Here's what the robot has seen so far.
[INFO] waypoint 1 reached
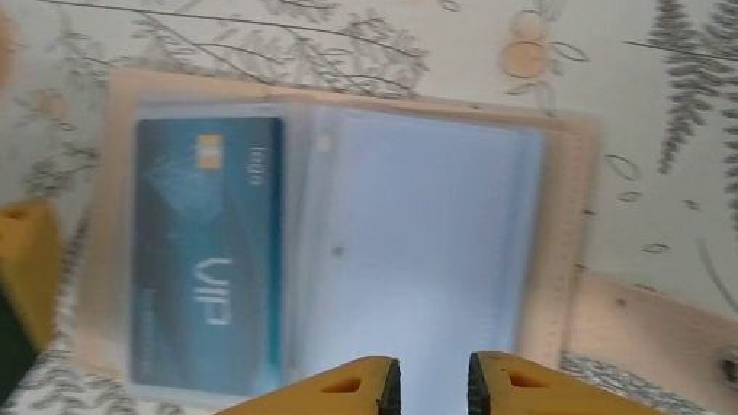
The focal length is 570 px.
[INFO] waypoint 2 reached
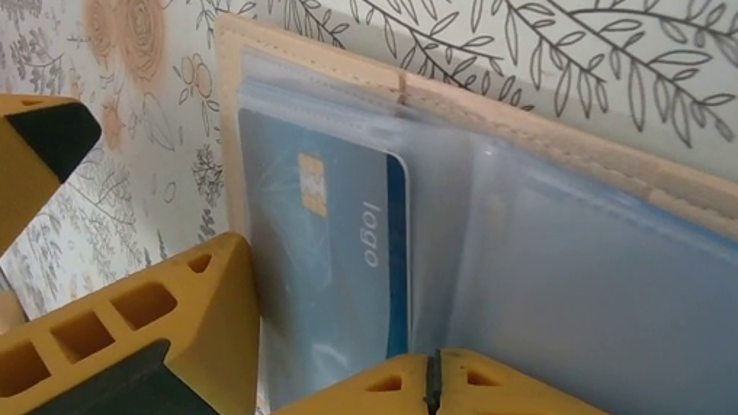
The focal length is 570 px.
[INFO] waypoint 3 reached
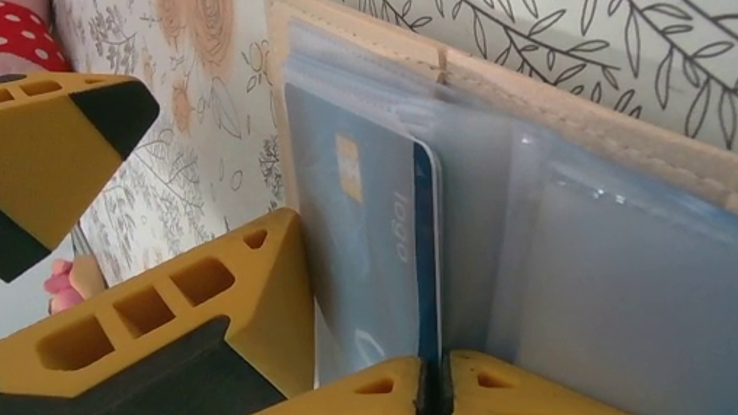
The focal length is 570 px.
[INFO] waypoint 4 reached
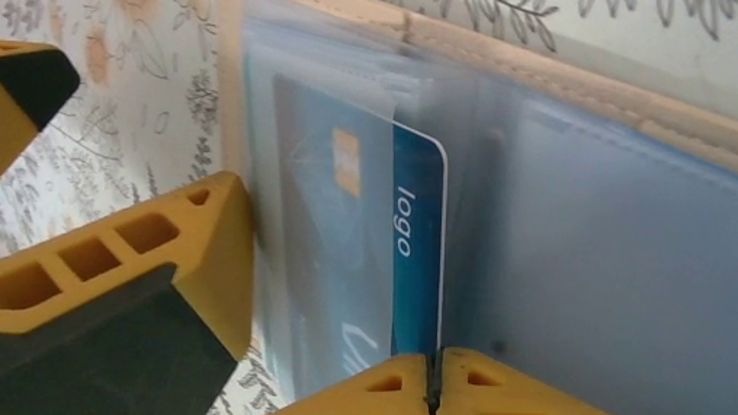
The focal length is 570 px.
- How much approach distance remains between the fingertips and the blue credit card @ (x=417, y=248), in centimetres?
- About 1.1 centimetres
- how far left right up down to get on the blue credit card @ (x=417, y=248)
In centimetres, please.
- 0.3 centimetres to the left, 1.9 centimetres up
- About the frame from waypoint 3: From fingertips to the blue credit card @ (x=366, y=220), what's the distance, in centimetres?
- About 3.2 centimetres
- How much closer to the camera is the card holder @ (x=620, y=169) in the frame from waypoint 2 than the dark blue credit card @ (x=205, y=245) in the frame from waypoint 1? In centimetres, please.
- 10.8 centimetres
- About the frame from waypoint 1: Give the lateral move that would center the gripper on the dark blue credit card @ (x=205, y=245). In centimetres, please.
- 7.3 centimetres to the left
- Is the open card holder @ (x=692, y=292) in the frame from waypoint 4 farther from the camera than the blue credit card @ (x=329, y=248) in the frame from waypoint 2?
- No
